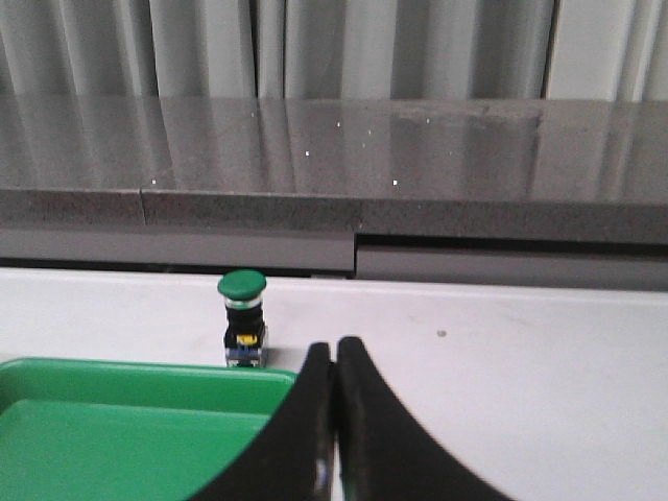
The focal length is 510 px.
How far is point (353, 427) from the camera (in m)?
0.081
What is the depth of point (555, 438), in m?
0.355
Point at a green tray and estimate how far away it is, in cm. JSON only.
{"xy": [94, 430], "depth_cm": 36.3}
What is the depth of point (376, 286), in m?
0.546
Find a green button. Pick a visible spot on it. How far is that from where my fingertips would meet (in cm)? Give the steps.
Where the fingertips would meet: pixel (343, 379), depth: about 11.7 cm
Green button: pixel (242, 284), depth: about 39.6 cm
Ahead = object depth - fingertip depth = 39.6 - 11.7 = 27.9 cm
Right of the fingertips: about -7.1 cm
Down from the fingertips: about 0.4 cm
Total distance = sqrt(ahead^2 + right^2 + down^2) = sqrt(27.9^2 + (-7.1)^2 + 0.4^2) = 28.8 cm
